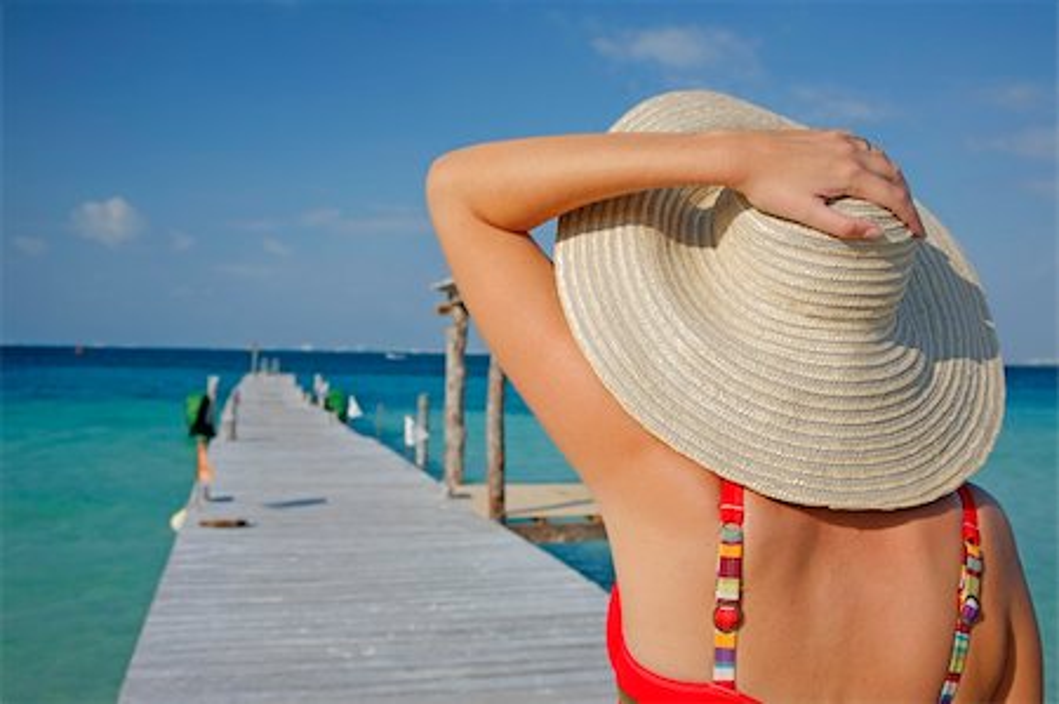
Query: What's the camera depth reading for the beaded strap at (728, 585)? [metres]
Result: 1.39 m
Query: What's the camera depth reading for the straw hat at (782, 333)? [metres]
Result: 1.43 m
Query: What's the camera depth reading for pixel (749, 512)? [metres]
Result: 1.40 m
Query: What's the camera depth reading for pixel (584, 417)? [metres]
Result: 1.43 m
